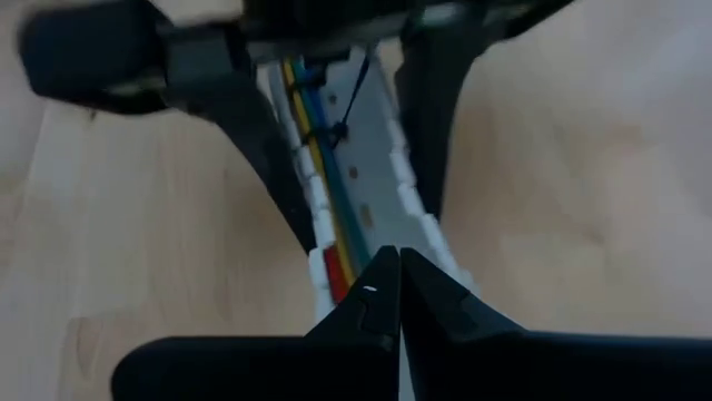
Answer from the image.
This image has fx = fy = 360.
* **the surface at (595, 241) z-depth:** 16 cm
* **range to the surface at (679, 231):** 15 cm
* **the surface at (448, 74) range from camera:** 14 cm
* **the surface at (180, 121) depth estimate:** 22 cm
* **line length the surface at (448, 74) to the surface at (78, 372):** 21 cm
* **distance from the surface at (670, 208) to the surface at (632, 79):** 7 cm
